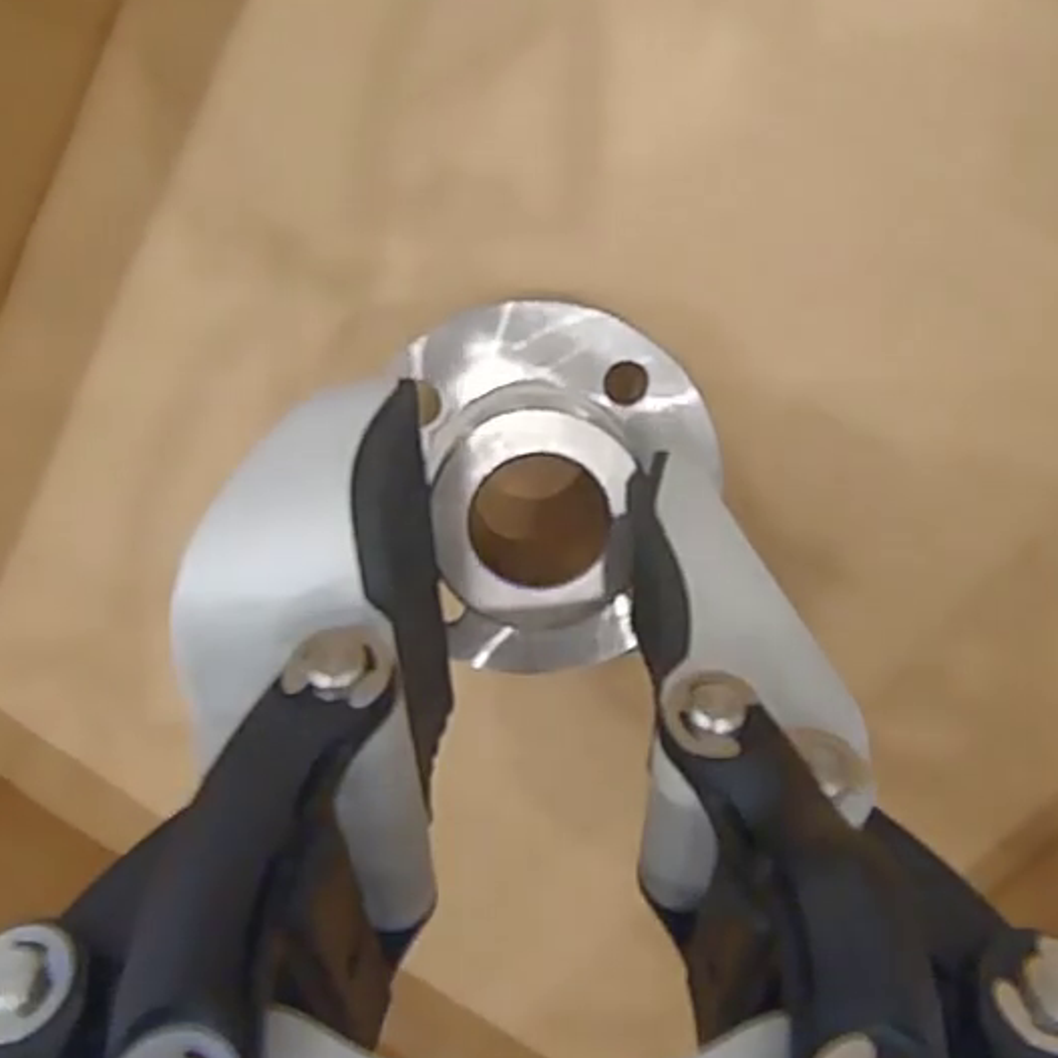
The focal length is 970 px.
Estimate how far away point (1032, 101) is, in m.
0.121
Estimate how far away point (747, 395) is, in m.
0.141
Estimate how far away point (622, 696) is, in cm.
16.2
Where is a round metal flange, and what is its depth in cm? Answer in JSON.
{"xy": [570, 383], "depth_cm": 13.8}
